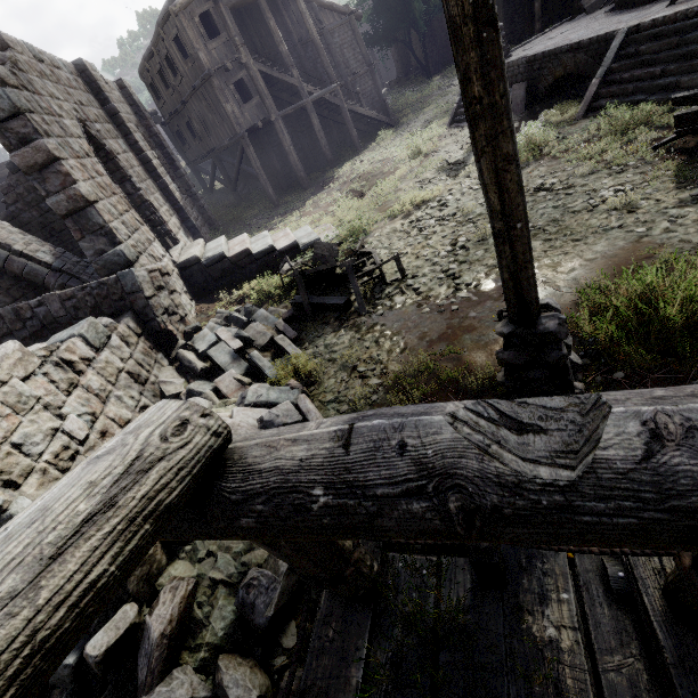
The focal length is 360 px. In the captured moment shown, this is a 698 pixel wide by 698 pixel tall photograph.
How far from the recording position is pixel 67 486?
3.84 ft

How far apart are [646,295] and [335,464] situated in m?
5.01

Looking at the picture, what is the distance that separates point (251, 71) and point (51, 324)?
1795cm

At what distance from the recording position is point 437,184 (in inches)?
471

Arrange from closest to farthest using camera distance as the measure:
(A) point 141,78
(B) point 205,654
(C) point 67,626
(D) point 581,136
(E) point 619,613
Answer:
1. (C) point 67,626
2. (E) point 619,613
3. (B) point 205,654
4. (D) point 581,136
5. (A) point 141,78

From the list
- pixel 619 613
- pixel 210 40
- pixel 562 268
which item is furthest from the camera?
pixel 210 40

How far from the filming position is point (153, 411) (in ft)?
4.98

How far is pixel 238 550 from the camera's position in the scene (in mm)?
4002

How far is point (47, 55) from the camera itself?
10159mm

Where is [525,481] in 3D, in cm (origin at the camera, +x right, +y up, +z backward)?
(54, -41, -112)

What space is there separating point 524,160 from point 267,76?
56.2 ft

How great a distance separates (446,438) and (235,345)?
255 inches

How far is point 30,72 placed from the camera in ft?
28.1

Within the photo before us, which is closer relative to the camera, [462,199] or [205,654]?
[205,654]

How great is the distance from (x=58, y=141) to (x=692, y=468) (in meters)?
11.4

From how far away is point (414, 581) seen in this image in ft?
10.5

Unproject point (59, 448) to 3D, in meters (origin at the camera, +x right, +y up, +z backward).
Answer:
(-3.05, -1.05, -3.79)

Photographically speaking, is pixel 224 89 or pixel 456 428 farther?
pixel 224 89

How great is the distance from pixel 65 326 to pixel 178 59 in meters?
18.8

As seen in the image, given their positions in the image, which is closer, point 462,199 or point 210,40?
point 462,199

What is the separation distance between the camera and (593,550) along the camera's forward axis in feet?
7.45

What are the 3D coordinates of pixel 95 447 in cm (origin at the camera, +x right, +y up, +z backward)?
(-299, -116, -424)

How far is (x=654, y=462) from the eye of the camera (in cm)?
98
